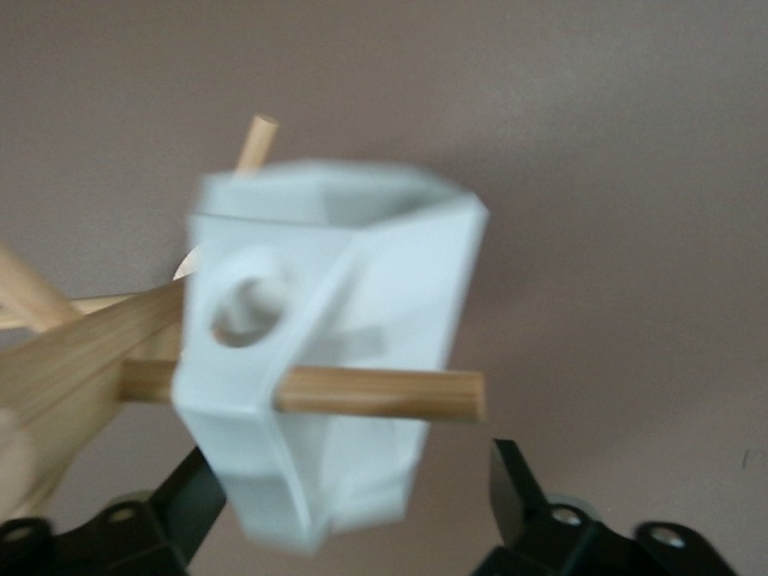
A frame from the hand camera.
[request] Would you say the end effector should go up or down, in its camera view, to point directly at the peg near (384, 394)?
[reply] up
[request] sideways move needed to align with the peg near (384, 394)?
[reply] right by 1.0 centimetres
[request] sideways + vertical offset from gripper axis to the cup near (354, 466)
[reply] left by 0.1 centimetres / up by 0.7 centimetres
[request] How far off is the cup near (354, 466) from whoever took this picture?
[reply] ~15.2 centimetres
